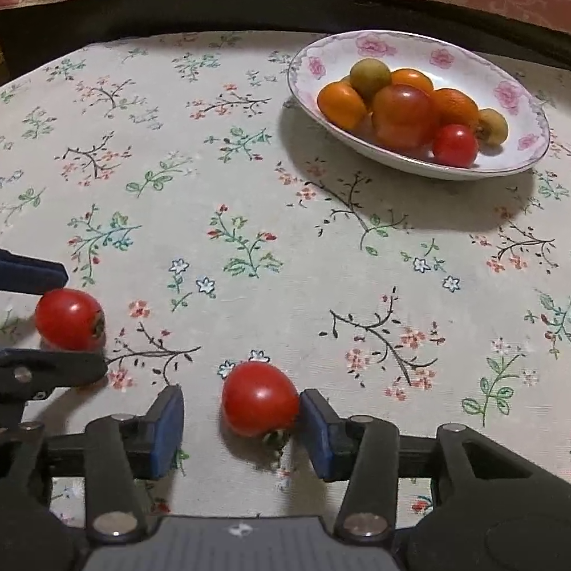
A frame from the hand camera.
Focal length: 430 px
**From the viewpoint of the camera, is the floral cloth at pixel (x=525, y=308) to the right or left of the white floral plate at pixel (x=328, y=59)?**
right

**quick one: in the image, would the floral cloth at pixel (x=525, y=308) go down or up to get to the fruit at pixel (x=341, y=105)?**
up

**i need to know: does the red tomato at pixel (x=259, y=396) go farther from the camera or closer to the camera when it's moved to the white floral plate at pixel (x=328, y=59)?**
farther

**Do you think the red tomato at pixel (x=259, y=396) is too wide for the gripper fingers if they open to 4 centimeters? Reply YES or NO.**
NO

